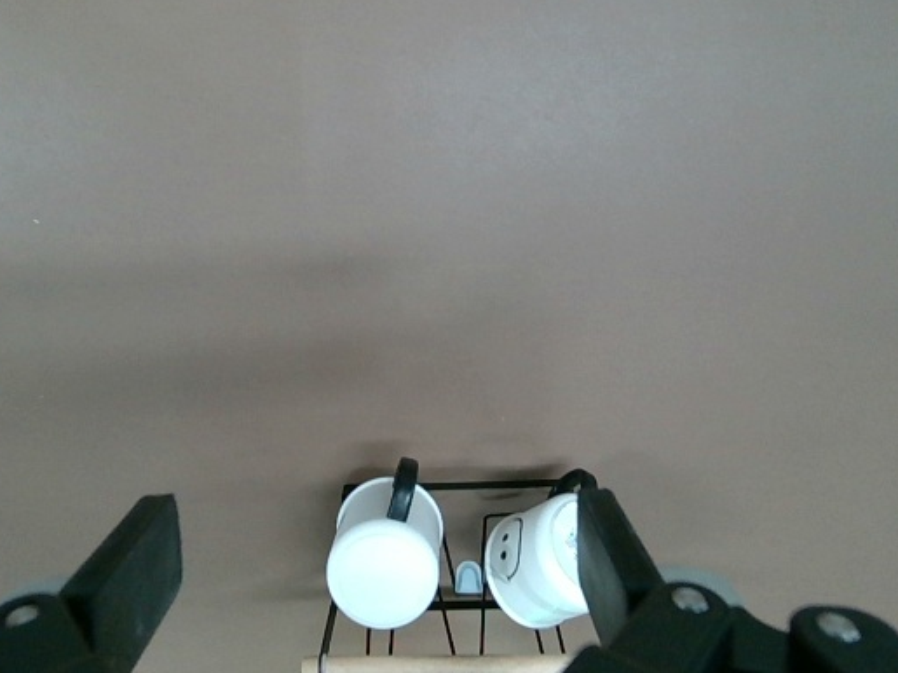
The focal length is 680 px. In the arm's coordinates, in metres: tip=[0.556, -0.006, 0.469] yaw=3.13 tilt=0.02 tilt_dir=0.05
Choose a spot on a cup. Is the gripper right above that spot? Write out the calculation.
Cup: at (382, 564)
Where the gripper would land: (420, 263)
Error right in the picture: about -0.028 m
Error up in the picture: about -0.213 m
Picture right, in the arm's axes = (cos(yaw), sin(yaw)) = (cos(3.13), sin(3.13)) = (-1.000, 0.012)
Picture up, in the arm's axes = (-sin(yaw), cos(yaw)) = (-0.012, -1.000)
Move = error right * picture right + error up * picture up = -0.028 * (-1.000, 0.012) + (-0.213) * (-0.012, -1.000) = (0.031, 0.213) m
Goal = tip + move = (0.556, -0.006) + (0.031, 0.213) = (0.587, 0.207) m
Length of the move = sqrt(0.031^2 + 0.213^2) = 0.215 m
Lined up (within 0.02 m)? 0.215 >= 0.02, so no
